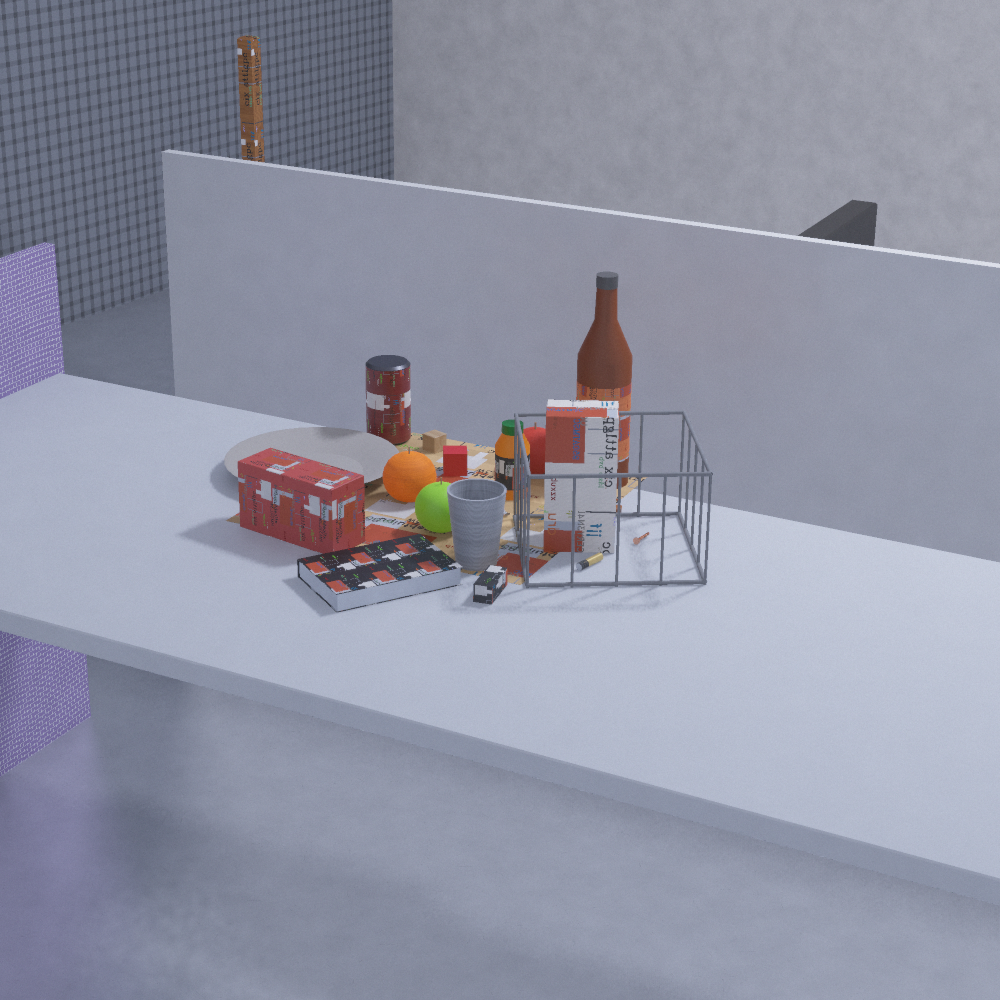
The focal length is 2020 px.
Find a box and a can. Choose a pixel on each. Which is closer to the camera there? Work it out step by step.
Box: at (301, 501), depth ~ 260.7 cm
Can: at (388, 398), depth ~ 294.2 cm
Comparison: 260.7 < 294.2
Closer to the camera: box
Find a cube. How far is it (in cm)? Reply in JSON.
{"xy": [434, 441], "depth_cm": 293.9}
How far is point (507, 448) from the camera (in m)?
2.759
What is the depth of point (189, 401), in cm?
314.7
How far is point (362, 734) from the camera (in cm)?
346.9
